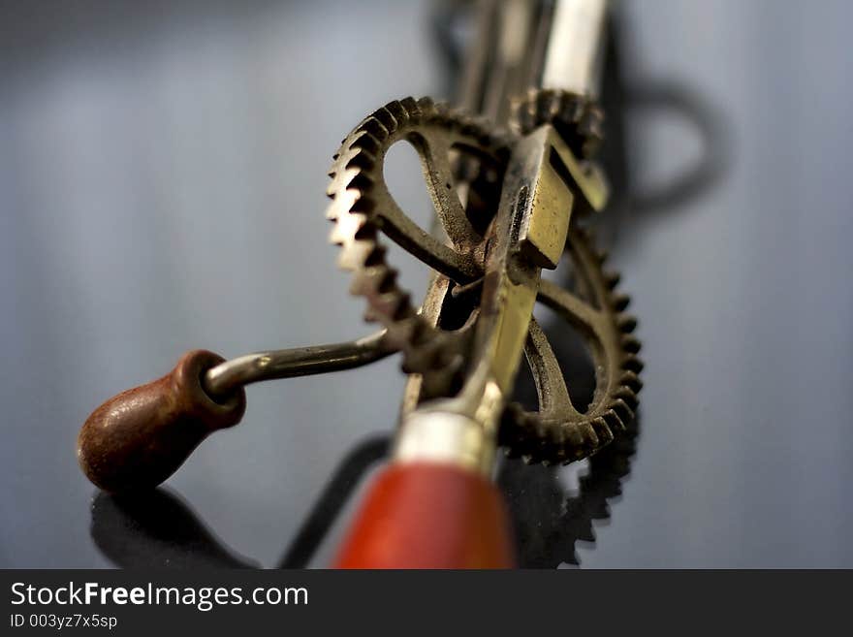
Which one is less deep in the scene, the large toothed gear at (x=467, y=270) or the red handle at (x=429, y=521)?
red handle
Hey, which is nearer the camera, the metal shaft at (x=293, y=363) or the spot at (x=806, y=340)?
metal shaft at (x=293, y=363)
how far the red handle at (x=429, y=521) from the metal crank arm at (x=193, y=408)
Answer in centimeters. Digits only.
8.7
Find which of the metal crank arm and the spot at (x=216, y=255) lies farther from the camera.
spot at (x=216, y=255)
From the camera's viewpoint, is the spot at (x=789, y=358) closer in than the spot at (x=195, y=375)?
No
